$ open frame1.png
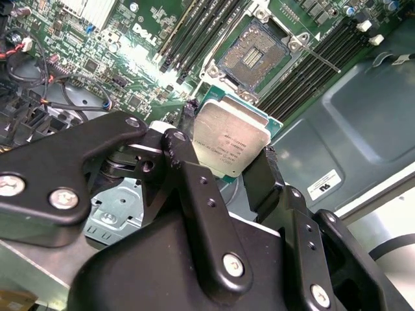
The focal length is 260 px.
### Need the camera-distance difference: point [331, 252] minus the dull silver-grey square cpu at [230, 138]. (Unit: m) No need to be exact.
About -0.04 m.

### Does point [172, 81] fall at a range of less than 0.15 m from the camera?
No.

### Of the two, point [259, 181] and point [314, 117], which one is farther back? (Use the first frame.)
Point [314, 117].

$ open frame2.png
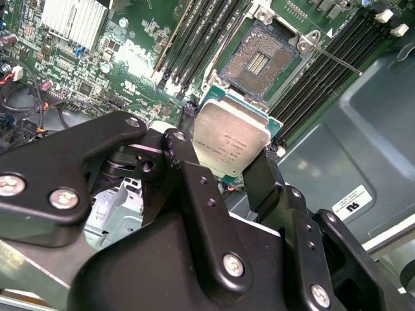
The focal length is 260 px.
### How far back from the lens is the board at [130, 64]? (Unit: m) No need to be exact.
About 0.24 m.

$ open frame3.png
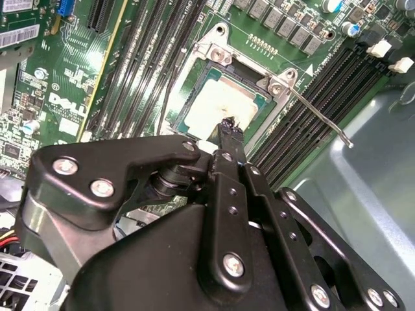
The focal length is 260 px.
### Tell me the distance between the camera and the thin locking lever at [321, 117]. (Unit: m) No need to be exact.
About 0.19 m.

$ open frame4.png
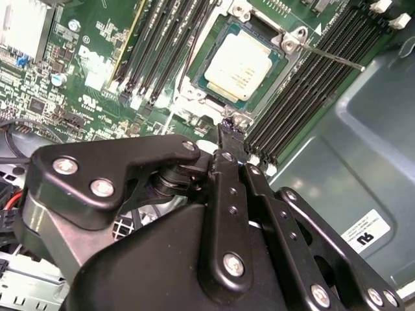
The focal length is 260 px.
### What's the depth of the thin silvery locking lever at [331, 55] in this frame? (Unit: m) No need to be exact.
About 0.16 m.

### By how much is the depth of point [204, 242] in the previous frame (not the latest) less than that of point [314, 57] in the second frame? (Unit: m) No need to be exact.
0.17 m.

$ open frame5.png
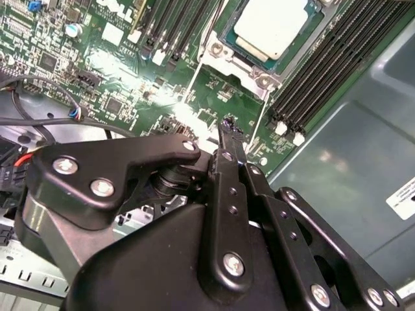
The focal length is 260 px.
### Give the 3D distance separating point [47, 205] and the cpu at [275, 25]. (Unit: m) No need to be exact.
About 0.18 m.

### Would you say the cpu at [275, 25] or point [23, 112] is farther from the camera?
Point [23, 112].

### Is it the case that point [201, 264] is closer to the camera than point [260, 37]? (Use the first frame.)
Yes.

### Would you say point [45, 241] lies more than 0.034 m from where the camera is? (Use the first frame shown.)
Yes.

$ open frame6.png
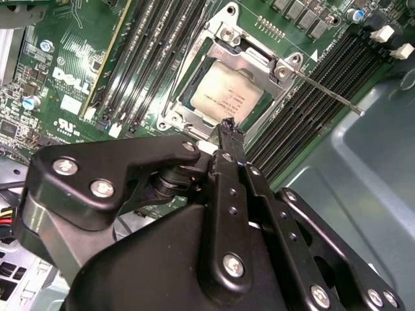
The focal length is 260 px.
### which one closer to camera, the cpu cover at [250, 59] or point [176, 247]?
Point [176, 247].

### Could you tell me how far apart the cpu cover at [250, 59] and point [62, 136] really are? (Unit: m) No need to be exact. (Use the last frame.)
About 0.16 m.

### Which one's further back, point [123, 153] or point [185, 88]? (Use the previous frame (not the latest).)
Point [185, 88].

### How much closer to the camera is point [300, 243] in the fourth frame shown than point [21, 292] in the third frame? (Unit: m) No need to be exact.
0.13 m.

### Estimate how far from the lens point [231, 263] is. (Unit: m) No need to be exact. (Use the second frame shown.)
About 0.06 m.

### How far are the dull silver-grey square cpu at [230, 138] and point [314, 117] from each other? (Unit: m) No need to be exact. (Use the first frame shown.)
About 0.18 m.

